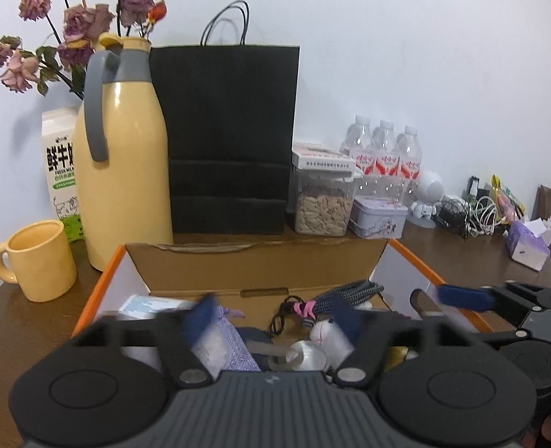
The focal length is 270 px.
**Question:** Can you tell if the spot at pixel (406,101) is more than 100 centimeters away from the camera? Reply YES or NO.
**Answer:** NO

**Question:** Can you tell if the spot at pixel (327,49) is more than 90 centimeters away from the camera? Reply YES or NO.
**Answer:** NO

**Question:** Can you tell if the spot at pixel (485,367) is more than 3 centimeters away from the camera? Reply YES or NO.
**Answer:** YES

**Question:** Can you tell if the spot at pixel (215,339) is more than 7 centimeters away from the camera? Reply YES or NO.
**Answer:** YES

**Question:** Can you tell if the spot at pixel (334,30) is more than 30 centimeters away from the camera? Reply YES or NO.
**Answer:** YES

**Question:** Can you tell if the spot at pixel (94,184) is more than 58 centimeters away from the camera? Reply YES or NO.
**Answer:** NO

